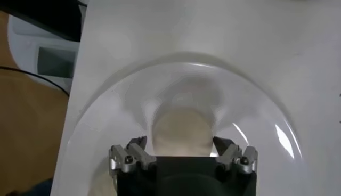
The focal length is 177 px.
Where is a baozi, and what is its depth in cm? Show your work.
Location: (183, 130)
Edges: (152, 132), (212, 132)
Size in the image = 212 − 152 = 60 px
Actual size ≈ 8.3 cm
Depth = focal length × actual size ÷ size in the image = 177 × 8.3 ÷ 60 = 24.5 cm
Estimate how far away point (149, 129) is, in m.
0.246
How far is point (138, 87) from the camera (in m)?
0.240
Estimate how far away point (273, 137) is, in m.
0.241
